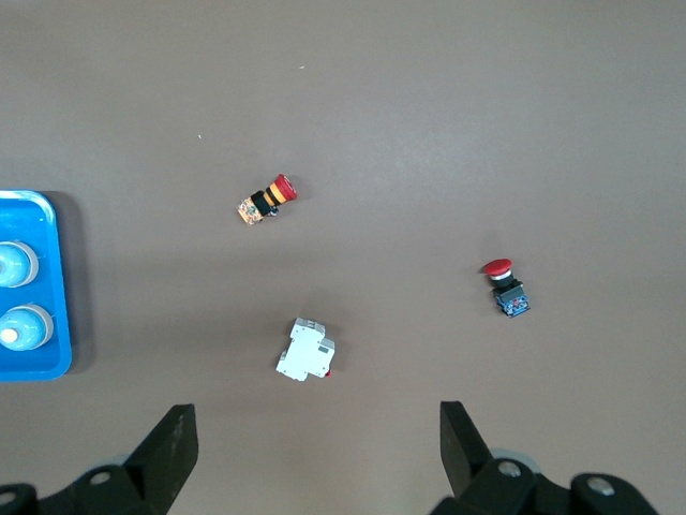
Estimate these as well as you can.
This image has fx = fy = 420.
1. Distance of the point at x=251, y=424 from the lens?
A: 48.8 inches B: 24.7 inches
B
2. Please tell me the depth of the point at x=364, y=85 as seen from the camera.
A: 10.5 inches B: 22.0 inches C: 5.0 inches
B
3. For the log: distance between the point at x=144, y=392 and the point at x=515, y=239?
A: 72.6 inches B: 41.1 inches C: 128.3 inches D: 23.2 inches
D
